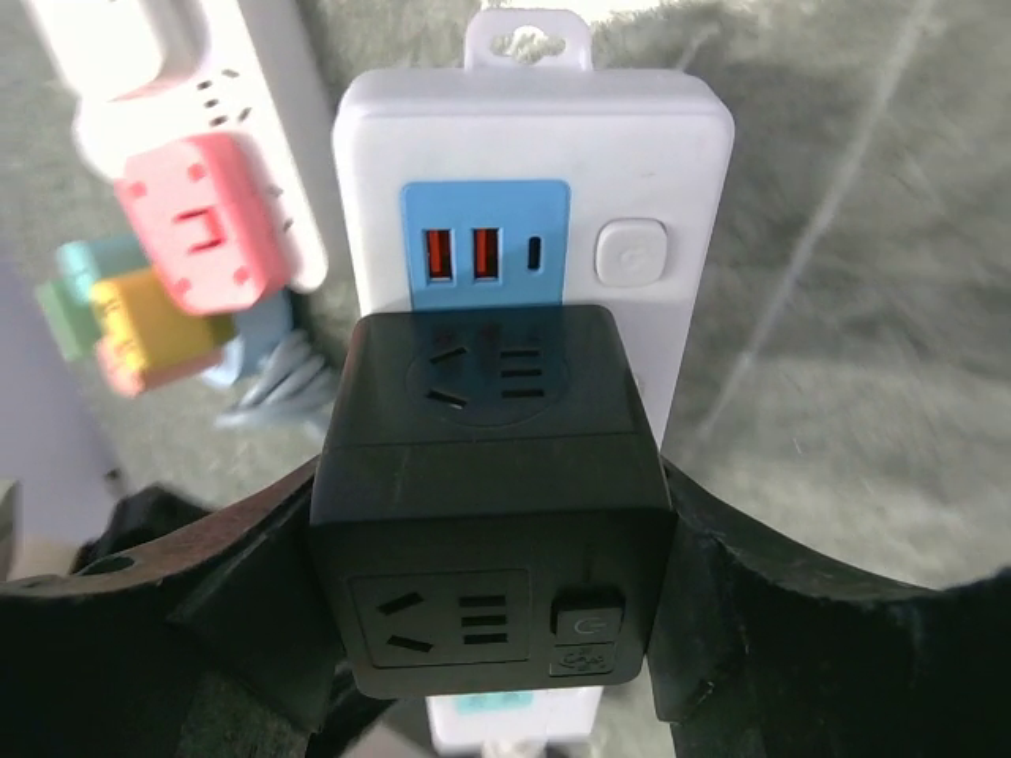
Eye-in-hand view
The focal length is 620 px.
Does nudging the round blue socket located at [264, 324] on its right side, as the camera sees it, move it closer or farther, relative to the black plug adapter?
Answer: farther
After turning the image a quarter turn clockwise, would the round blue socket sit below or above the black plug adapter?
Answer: above
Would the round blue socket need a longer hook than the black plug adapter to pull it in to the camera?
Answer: yes
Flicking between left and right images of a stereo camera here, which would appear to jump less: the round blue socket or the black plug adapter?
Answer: the round blue socket
